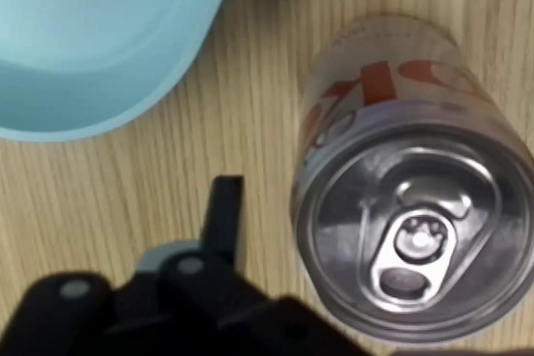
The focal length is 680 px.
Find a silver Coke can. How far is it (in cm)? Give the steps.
Position in the image: (420, 211)
Edges: (302, 258), (504, 117)
Span in the image = √((504 - 302)² + (258 - 117)²) = 246 px
Physical span ≈ 5.5 cm
Depth = focal length · physical span / span in the image = 680 · 5.5 / 246 = 15.2 cm
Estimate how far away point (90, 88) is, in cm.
23.9
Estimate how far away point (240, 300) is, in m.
0.103
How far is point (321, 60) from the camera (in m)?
0.212
